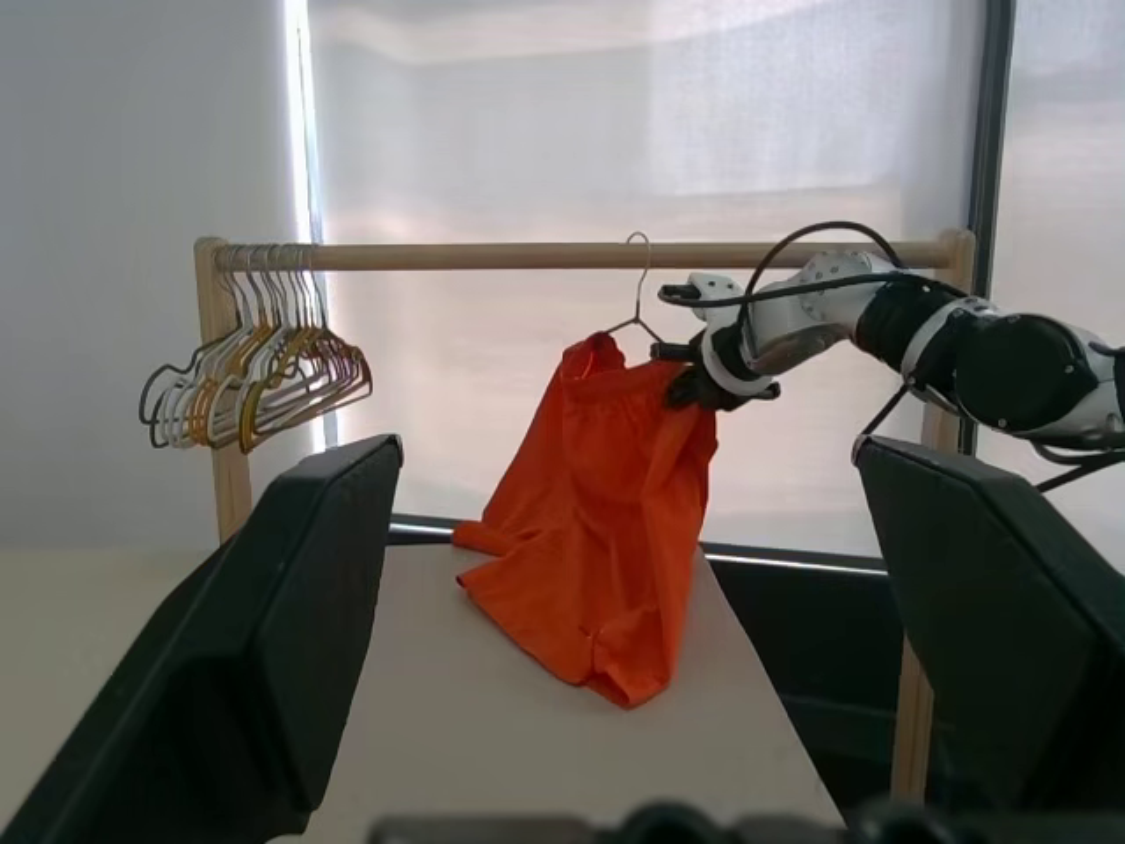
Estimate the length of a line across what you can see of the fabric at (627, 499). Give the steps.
Actual size ~ 24.4 cm
Opposite edges: (532, 654), (682, 410)
Size in the image = sqrt((682 - 532)**2 + (654 - 410)**2) = 286 px
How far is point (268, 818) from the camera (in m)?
0.070
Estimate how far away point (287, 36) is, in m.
1.232
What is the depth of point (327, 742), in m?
0.076
